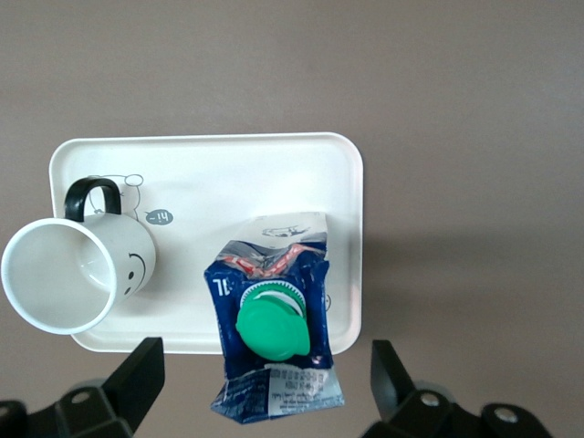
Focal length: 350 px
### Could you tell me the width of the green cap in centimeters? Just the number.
3.5

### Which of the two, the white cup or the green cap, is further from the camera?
white cup

